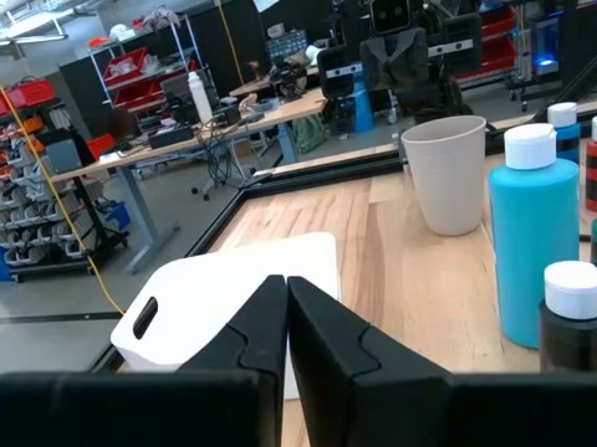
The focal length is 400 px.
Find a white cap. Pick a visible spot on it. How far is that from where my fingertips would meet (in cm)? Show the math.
Where the fingertips would meet: pixel (288, 297), depth ≈ 11.0 cm
White cap: pixel (530, 138), depth ≈ 24.0 cm
Forward = object depth - fingertip depth = 24.0 - 11.0 = 13.0 cm
Right of the fingertips ≈ 15.8 cm
Down from the fingertips ≈ -7.3 cm
Distance = sqrt(forward^2 + right^2 + down^2) = sqrt(13.0^2 + 15.8^2 + (-7.3)^2) = 21.7 cm
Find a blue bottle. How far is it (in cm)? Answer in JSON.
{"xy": [534, 185], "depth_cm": 24.3}
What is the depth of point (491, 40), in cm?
365.9
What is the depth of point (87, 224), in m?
2.94
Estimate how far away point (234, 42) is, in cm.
454.4
